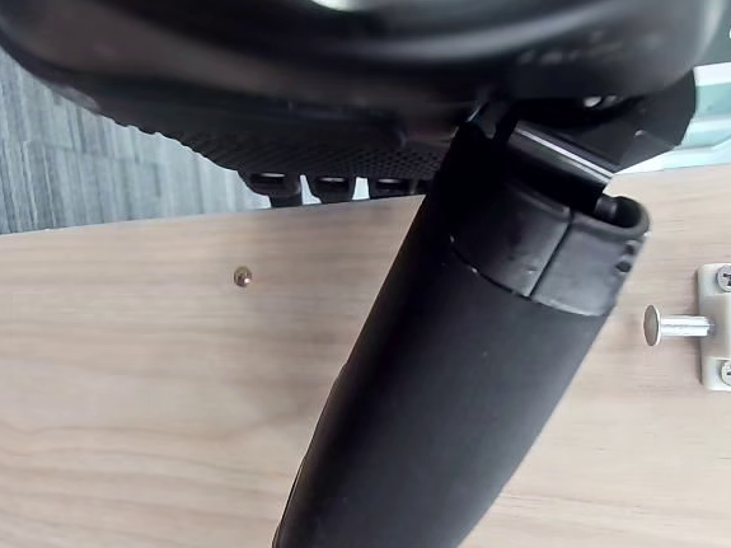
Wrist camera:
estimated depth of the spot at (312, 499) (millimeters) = 65
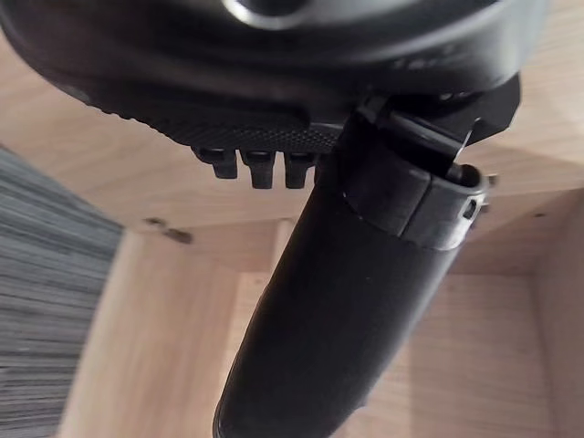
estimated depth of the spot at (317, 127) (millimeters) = 63
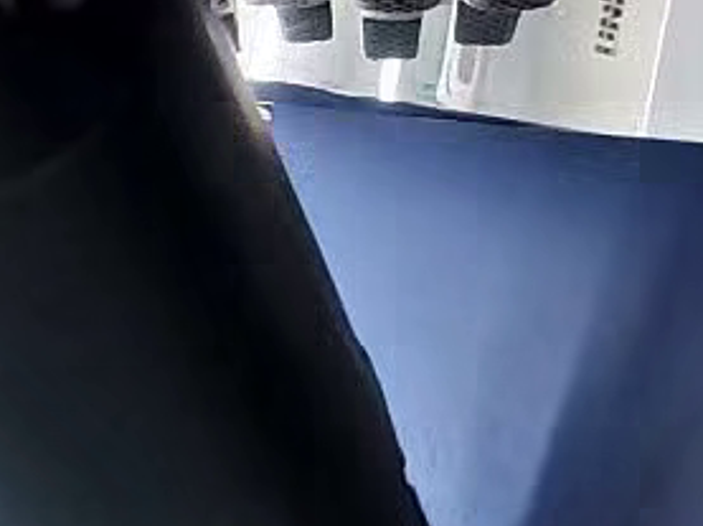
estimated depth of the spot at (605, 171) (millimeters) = 131
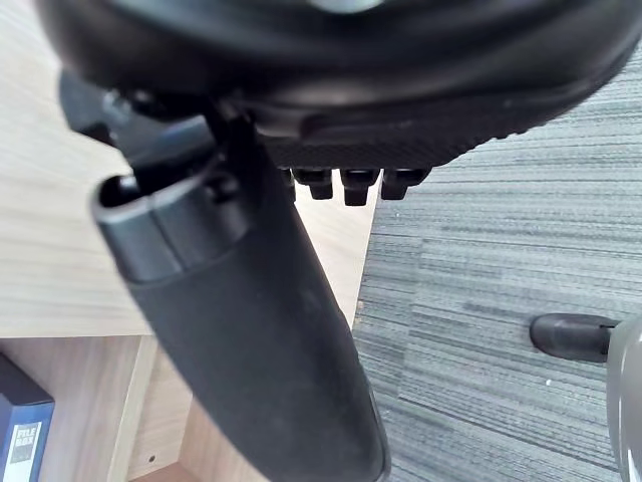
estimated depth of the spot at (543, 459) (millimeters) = 495
